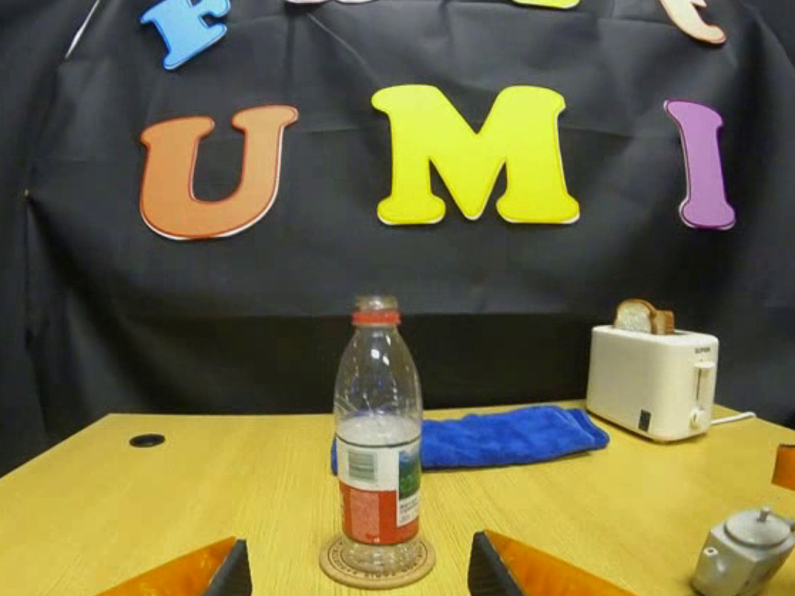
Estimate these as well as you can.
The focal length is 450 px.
With the gripper opened to 7.4 centimeters, will the bottle at (378, 379) fit between the fingers? Reply YES or NO.
=> YES
What's the length of the vector from the bottle at (378, 379) to the round coaster at (346, 575) (centimeters)?
=> 16.7
